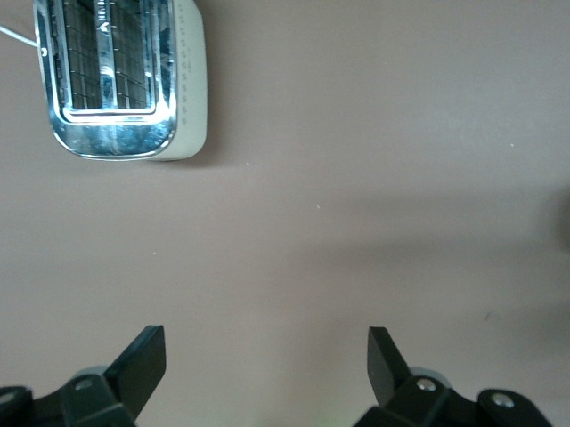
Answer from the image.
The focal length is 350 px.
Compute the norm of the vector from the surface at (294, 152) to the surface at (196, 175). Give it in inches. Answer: approximately 6.7 inches
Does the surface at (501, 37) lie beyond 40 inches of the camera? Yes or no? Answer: no
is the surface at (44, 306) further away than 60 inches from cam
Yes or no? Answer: no
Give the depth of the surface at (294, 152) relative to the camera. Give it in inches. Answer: approximately 22.7 inches
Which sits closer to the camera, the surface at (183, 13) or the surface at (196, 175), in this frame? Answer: the surface at (183, 13)
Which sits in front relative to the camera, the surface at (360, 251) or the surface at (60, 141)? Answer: the surface at (60, 141)
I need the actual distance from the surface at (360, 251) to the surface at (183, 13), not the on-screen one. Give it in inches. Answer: approximately 17.3 inches
